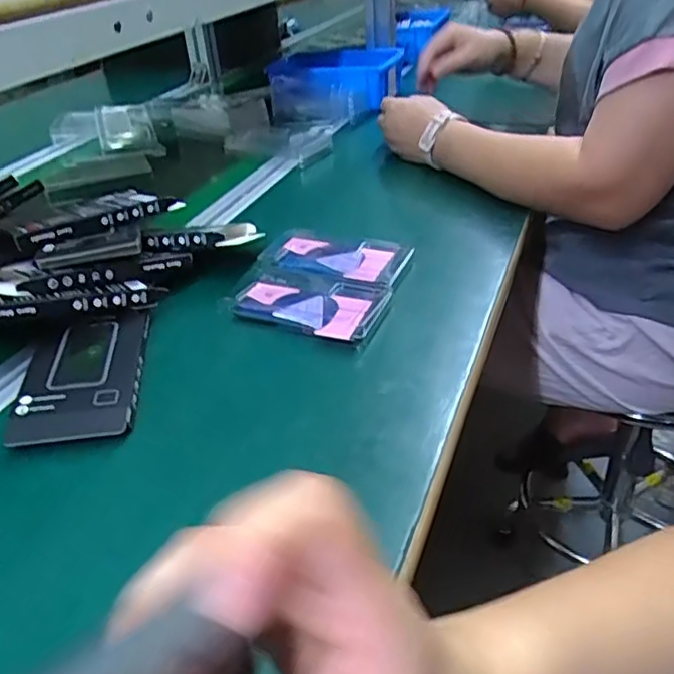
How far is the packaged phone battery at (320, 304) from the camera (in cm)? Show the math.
Opposite edges: (234, 295), (383, 317)
True span: about 12.4 cm
Span in the image = sqrt((383 - 234)^2 + (317 - 295)^2) = 151 px
Focal length: about 640 px
Depth = focal length * true span / span in the image = 640 * 12.4 / 151 = 52.6 cm
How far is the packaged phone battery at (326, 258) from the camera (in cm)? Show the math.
Opposite edges: (266, 248), (406, 267)
True span: about 13.0 cm
Span in the image = sqrt((406 - 266)^2 + (267 - 248)^2) = 141 px
Depth = focal length * true span / span in the image = 640 * 13.0 / 141 = 59.0 cm
